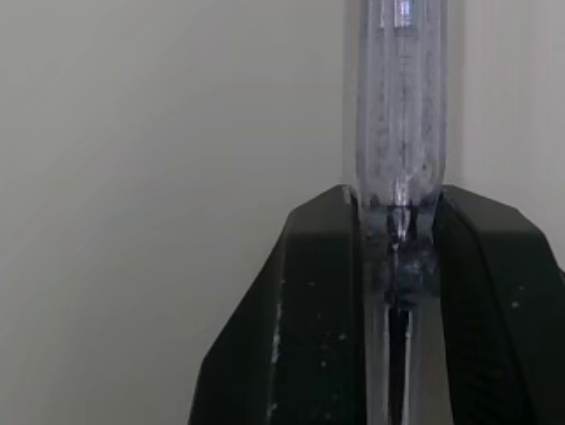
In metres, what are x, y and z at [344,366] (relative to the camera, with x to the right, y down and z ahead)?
(0.006, 0.013, 0.062)

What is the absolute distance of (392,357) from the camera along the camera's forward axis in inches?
3.70

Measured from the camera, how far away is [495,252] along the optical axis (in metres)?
0.072

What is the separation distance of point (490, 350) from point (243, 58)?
0.067 metres

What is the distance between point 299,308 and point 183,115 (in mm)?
54

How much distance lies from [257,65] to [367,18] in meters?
0.022

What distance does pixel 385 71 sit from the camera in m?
0.096

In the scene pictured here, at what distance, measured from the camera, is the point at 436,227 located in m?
0.088

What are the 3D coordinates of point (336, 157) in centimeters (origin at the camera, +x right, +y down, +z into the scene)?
(0.8, -0.9, 10.9)

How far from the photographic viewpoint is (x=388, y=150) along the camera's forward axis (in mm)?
95

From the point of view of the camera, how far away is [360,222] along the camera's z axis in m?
0.094

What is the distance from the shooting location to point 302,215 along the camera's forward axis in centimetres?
8.5

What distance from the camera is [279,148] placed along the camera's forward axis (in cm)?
10.9

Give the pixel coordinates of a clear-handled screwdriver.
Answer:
[402, 27]
